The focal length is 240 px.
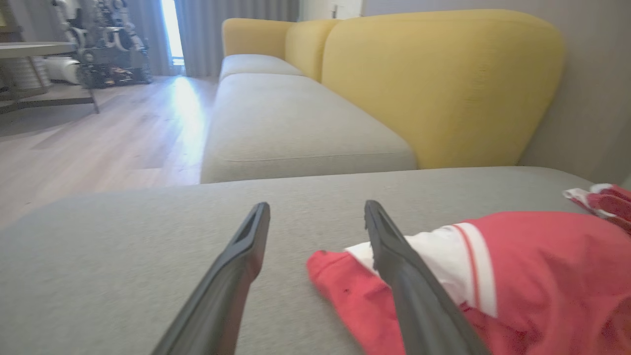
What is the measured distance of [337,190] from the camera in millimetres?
372

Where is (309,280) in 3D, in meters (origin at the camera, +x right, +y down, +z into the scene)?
(-0.006, 0.086, 0.225)

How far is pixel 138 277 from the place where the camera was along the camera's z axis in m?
0.218

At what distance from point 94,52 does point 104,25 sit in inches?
12.77

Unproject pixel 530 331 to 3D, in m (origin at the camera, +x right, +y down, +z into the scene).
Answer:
(0.139, 0.093, 0.149)

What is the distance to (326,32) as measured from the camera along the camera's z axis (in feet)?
4.739

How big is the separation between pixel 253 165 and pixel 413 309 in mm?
504

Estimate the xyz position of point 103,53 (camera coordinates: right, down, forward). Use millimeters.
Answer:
(-2158, -1365, 2325)

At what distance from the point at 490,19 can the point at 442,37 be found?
0.113m

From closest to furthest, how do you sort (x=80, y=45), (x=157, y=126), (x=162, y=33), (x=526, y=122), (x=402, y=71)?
(x=526, y=122) → (x=402, y=71) → (x=157, y=126) → (x=80, y=45) → (x=162, y=33)

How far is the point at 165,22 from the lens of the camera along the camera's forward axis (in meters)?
2.795

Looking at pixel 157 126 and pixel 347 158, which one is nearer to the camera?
pixel 347 158

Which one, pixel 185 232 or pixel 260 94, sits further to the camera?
pixel 260 94

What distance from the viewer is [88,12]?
2.293 metres

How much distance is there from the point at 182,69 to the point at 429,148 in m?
3.500

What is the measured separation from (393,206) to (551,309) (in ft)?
0.682

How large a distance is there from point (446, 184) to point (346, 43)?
3.259ft

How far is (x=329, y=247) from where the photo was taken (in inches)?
10.20

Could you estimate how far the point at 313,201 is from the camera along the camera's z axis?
0.339 meters

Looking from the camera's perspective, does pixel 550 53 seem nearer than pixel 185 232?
No

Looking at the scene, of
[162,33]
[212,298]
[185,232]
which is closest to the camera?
[212,298]

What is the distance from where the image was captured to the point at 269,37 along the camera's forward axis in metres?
2.400

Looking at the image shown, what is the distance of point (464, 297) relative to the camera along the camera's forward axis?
0.167m
